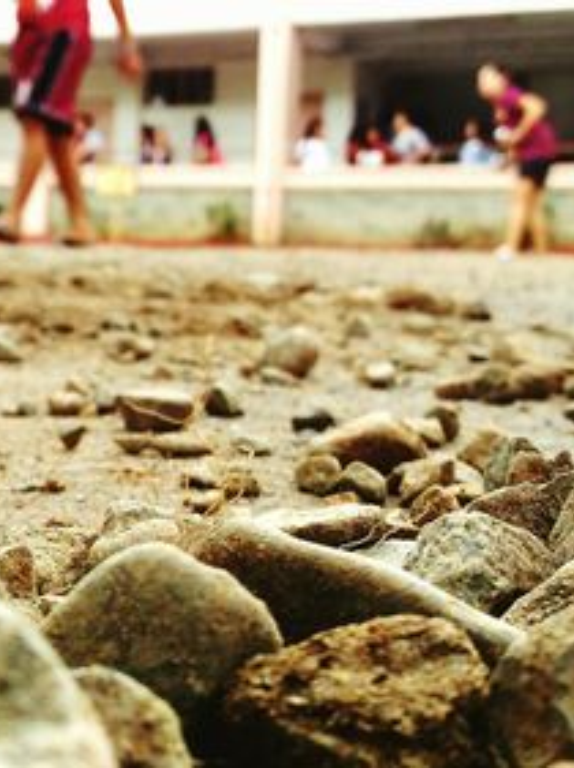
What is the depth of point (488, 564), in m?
1.254
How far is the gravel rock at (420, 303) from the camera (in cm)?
506.2
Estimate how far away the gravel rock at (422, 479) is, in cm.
191.7
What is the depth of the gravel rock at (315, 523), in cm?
145.7
